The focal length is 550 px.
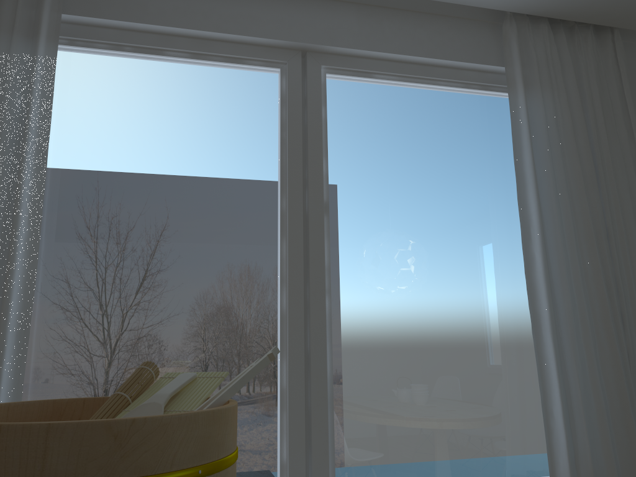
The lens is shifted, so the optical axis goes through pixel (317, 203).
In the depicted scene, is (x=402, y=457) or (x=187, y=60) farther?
(x=187, y=60)

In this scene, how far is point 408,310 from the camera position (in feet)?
7.56

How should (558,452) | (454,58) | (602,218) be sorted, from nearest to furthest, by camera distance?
(558,452) → (602,218) → (454,58)

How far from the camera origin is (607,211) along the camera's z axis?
2471 millimetres

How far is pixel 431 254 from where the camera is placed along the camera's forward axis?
2.40 m

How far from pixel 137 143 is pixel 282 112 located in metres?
0.62

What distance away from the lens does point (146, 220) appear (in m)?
2.14

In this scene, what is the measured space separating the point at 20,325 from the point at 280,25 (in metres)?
1.56

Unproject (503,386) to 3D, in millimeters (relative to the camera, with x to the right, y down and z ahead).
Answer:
(782, 769, 2320)

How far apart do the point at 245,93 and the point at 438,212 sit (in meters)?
1.00

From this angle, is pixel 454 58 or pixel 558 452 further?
pixel 454 58

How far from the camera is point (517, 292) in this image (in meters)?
2.45

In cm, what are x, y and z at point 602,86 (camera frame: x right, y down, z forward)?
(139, -58, 269)

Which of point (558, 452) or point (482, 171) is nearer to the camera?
point (558, 452)

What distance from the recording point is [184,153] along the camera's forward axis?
2246mm

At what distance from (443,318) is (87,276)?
4.71 feet

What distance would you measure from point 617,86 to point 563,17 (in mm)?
434

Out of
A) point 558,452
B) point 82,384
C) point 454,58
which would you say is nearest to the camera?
point 82,384

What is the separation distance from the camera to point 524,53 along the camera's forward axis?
8.72ft

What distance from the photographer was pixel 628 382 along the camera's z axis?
7.32ft

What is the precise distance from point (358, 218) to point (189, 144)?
2.53 feet

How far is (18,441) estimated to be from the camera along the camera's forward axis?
535 millimetres

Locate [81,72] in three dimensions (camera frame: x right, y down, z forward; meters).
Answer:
(-0.96, -0.53, 2.23)
